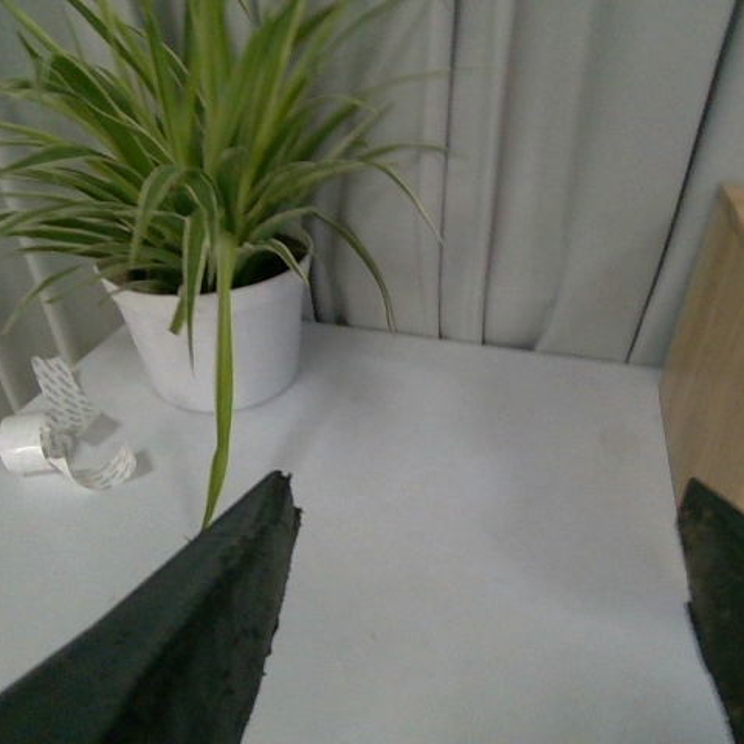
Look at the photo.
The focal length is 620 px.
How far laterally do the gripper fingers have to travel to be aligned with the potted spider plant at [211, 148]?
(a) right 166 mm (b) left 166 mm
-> (b)
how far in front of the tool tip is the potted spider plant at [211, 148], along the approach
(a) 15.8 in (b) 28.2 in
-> (a)
